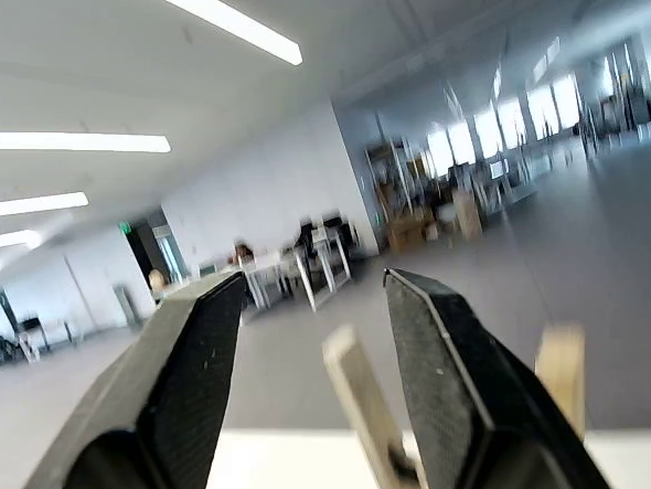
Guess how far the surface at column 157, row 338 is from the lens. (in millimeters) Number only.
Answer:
61
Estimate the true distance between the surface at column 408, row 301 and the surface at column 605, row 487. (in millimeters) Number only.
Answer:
43
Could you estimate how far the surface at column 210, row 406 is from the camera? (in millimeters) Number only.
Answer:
70
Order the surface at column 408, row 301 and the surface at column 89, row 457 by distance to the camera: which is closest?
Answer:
surface at column 89, row 457
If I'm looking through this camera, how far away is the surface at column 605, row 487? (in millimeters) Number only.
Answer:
45
